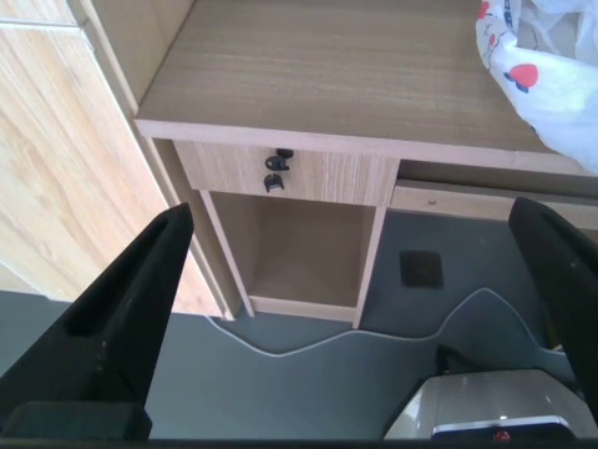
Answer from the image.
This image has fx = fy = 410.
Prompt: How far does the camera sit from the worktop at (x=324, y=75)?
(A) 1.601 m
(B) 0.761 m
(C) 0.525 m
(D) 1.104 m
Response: C

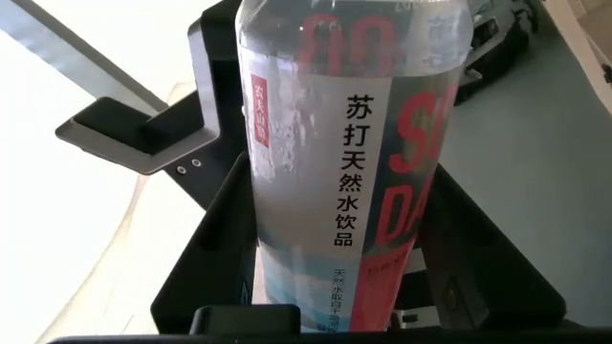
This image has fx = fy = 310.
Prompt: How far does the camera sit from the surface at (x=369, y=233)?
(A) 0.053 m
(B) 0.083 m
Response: B

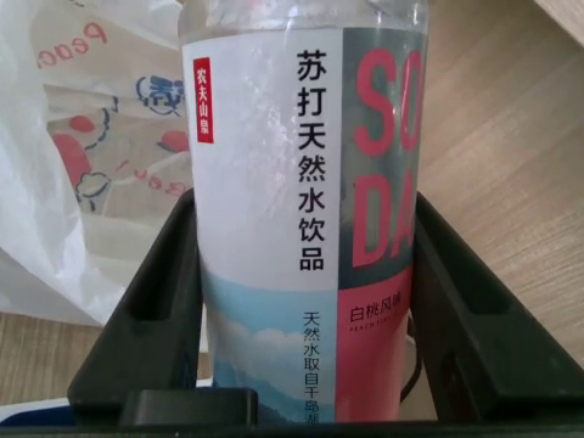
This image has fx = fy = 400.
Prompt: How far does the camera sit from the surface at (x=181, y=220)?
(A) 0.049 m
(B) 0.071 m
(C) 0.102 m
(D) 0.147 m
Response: C

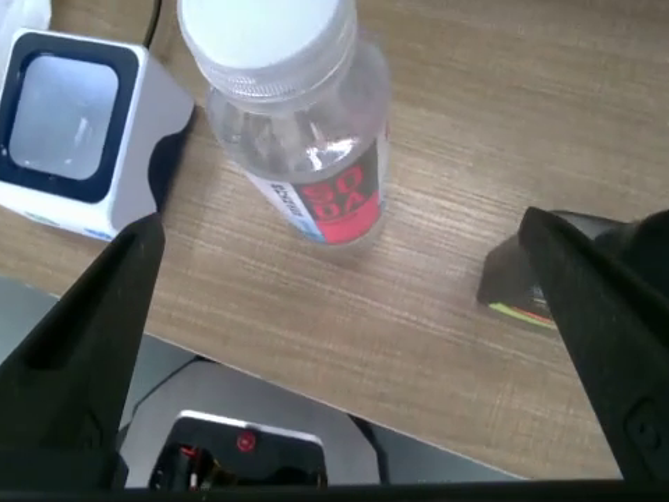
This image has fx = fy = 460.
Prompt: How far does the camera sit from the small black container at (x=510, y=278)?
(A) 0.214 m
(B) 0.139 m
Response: A

